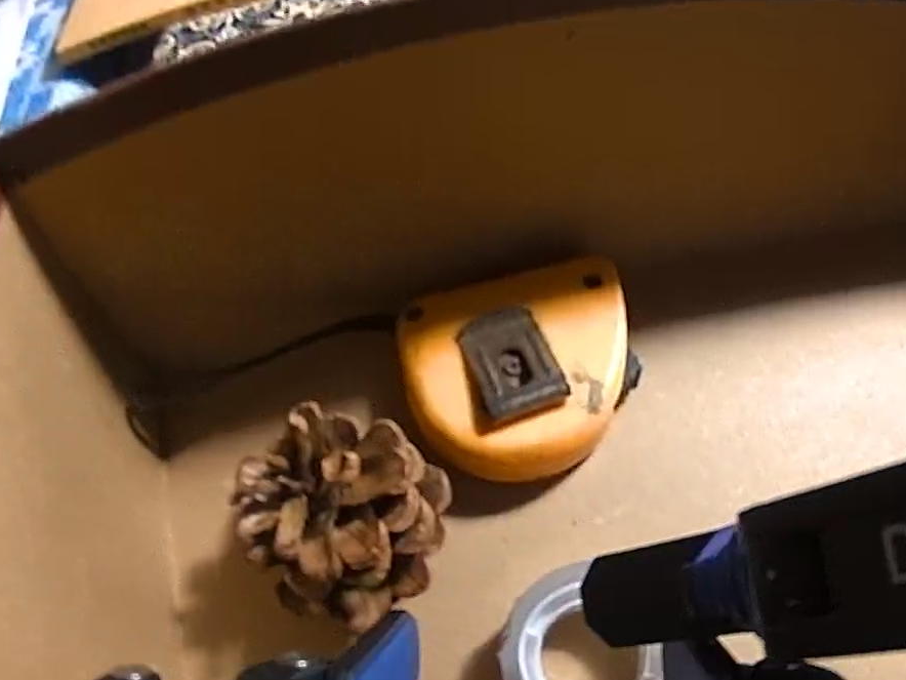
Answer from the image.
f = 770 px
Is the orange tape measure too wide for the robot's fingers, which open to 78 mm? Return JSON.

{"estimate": false}

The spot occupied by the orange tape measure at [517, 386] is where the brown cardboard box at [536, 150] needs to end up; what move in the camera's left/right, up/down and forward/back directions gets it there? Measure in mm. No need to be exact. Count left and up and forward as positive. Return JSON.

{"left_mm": 5, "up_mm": -56, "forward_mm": 14}

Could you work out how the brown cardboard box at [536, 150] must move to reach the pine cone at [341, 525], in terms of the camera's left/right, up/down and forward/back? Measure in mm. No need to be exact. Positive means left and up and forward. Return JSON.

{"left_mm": 43, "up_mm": -88, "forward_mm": -9}

